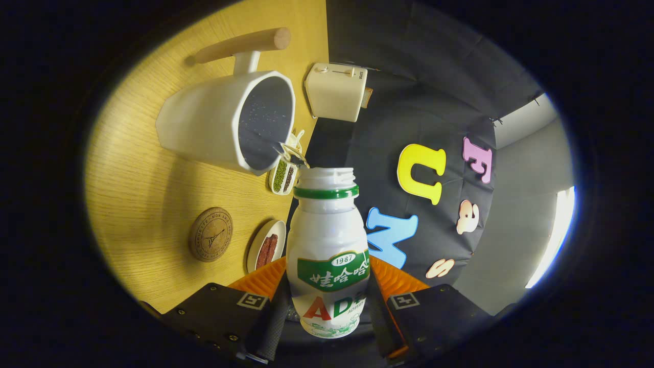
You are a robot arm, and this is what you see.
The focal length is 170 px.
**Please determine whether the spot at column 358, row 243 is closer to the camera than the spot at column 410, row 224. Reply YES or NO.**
YES

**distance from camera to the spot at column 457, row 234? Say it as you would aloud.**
eighty-five centimetres

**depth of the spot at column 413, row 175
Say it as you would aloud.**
eighty-five centimetres

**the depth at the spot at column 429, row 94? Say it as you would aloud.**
eighty-seven centimetres

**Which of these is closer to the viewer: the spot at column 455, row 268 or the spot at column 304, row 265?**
the spot at column 304, row 265

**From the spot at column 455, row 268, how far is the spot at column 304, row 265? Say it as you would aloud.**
one hundred thirty-three centimetres

